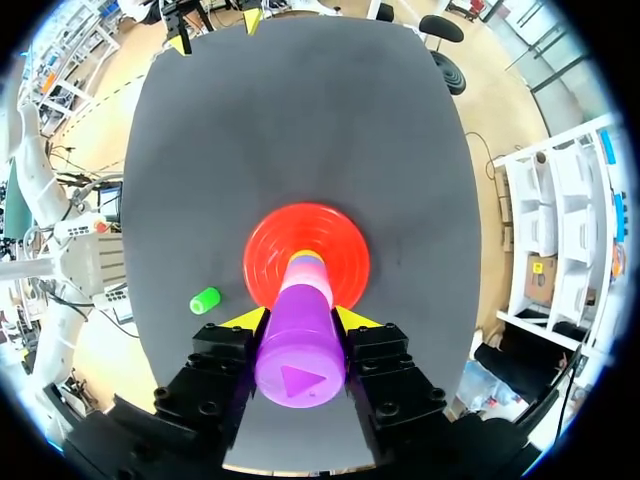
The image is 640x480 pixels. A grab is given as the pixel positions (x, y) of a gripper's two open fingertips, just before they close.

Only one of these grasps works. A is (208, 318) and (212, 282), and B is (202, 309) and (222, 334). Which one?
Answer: A

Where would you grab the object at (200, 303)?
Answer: [[198, 285], [216, 313]]

